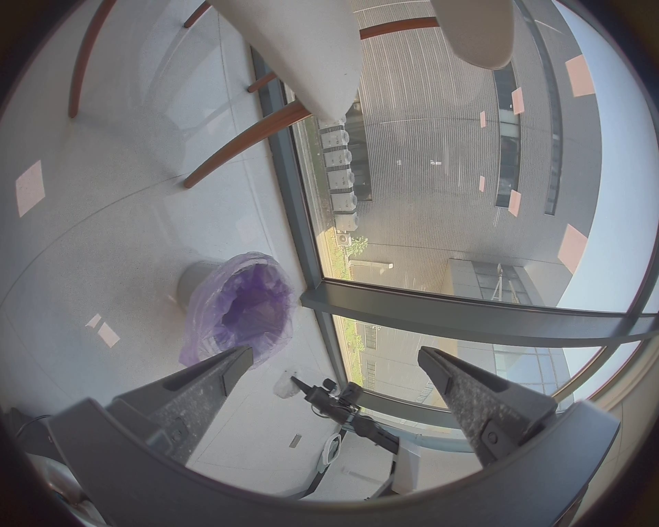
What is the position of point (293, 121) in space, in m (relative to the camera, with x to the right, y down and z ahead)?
(-0.046, -0.179, 0.182)

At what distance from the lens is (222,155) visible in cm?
23.5

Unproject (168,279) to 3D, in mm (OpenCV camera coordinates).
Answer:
(-392, 36, 337)

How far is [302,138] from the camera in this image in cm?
57.1

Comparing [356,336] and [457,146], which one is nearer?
[457,146]

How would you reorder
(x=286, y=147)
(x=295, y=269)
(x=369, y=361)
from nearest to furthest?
(x=286, y=147) → (x=295, y=269) → (x=369, y=361)

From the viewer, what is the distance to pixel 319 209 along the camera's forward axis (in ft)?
2.336

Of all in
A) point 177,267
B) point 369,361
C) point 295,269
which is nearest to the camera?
point 177,267

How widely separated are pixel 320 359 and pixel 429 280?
87.3cm

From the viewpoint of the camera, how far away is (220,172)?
42.3cm

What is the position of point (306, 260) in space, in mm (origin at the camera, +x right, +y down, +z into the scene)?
(-104, -19, 779)

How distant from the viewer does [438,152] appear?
427 mm

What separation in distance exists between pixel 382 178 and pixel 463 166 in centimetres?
25.9

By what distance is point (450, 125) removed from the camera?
0.370m

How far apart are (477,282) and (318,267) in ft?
2.314

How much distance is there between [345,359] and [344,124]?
4.667 ft

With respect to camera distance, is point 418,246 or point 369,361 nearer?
point 418,246

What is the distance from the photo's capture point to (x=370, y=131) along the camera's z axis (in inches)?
18.75

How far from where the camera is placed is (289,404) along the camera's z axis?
0.834 m

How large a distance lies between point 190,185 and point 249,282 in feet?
0.898

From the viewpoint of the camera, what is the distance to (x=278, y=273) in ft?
1.249

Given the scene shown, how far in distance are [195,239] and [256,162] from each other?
1.063ft

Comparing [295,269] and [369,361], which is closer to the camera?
[295,269]
